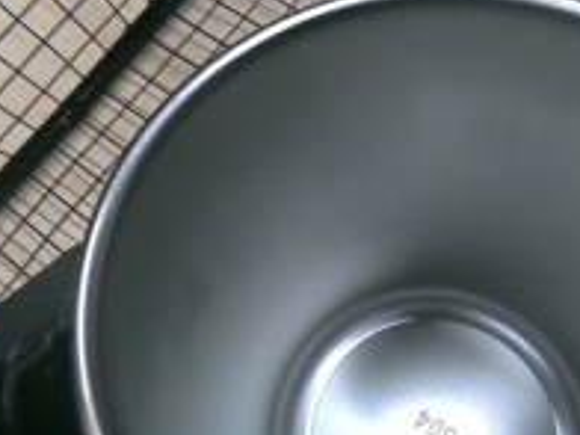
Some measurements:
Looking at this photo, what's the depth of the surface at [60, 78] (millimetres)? roughly 256 mm
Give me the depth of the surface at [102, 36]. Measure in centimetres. roughly 26.0 cm
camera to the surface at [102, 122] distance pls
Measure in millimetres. roughly 247 mm
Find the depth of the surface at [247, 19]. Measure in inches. roughly 9.7 in
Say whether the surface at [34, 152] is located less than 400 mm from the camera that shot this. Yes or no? yes
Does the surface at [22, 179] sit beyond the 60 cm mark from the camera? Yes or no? no
